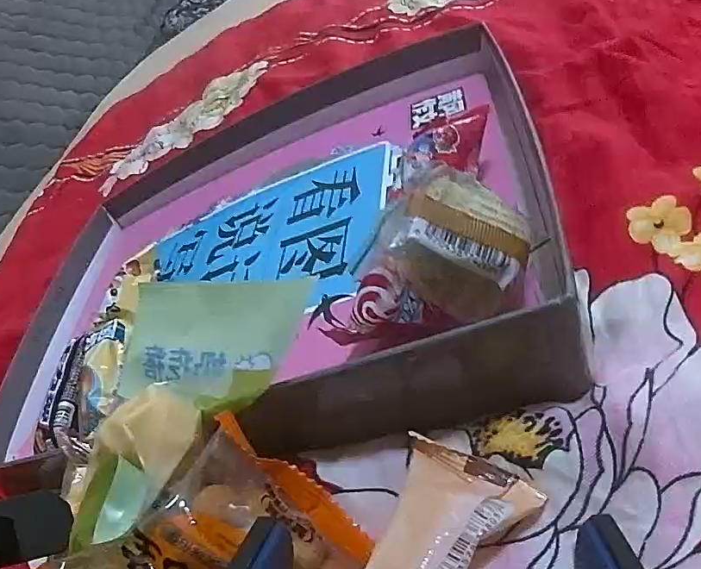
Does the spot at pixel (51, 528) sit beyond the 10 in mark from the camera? no
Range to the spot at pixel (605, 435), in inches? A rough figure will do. about 4 in
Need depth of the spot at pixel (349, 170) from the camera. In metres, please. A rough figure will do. about 0.27 m
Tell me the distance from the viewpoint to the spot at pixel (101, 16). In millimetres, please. about 1050 mm
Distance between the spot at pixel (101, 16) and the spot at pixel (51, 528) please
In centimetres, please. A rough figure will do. about 128 cm
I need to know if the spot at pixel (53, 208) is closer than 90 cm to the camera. yes
